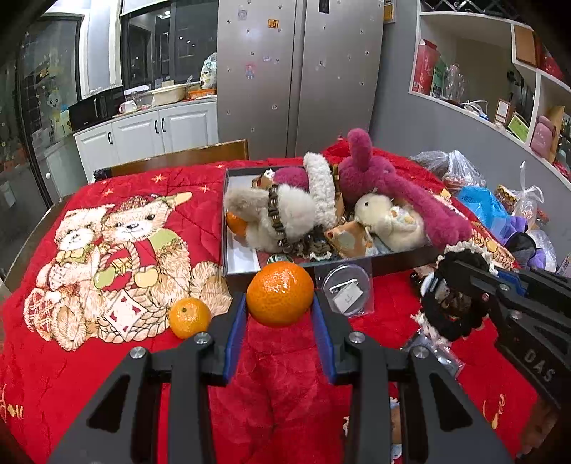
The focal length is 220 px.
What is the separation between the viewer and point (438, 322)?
0.340 feet

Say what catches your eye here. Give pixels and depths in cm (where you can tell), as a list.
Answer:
- clear bag [344,289]
- black tray [224,228]: 24.0 cm

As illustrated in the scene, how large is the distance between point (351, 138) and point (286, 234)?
0.148 metres

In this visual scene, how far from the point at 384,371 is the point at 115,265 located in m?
0.301

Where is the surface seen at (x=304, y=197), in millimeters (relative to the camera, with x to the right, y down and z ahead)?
(25, -42, 218)

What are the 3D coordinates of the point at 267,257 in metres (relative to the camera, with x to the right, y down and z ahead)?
(-0.014, 0.020, 0.248)

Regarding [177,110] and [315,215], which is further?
[177,110]

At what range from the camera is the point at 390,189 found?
25.2cm

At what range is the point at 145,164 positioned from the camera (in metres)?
0.501

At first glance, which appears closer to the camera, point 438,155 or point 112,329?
point 112,329

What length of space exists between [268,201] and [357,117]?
1219mm

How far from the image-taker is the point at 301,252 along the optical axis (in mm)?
232

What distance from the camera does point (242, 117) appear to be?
3.447 ft

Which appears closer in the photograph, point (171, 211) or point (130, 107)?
point (171, 211)

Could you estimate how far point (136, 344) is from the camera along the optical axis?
160 mm

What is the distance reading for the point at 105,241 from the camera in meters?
0.255

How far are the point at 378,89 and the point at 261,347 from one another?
146.3 centimetres

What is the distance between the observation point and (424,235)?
0.220m
